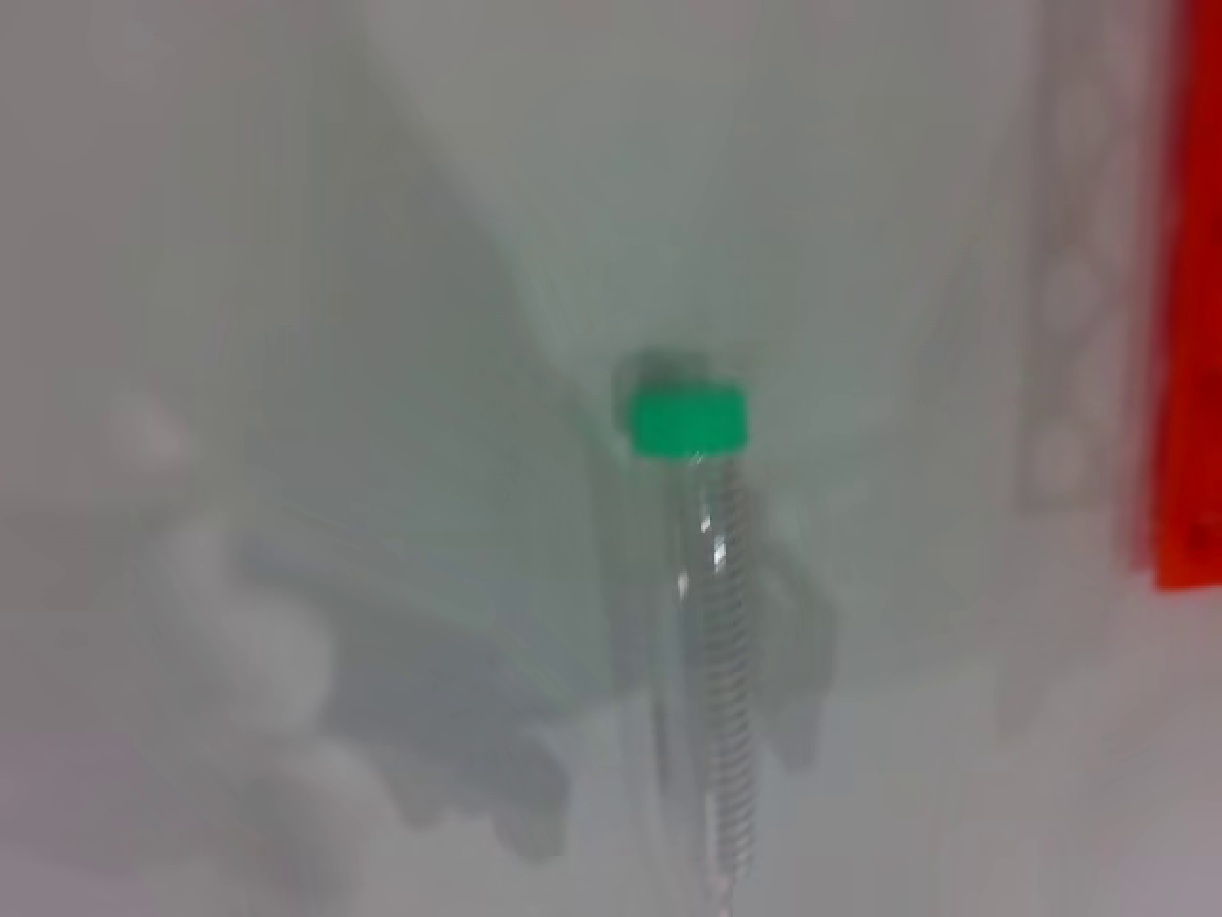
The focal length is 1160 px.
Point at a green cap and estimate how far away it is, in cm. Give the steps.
Location: (690, 421)
Opposite edges: (630, 425), (745, 418)
Size in the image = √((745 - 630)² + (425 - 418)²) = 115 px
Physical size ≈ 2.0 cm
Distance from the camera = focal length · physical size / size in the image = 1160 · 2.0 / 115 = 20.2 cm
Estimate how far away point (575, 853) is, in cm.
23.3
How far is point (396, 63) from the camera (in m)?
0.185
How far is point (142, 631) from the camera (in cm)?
19.1
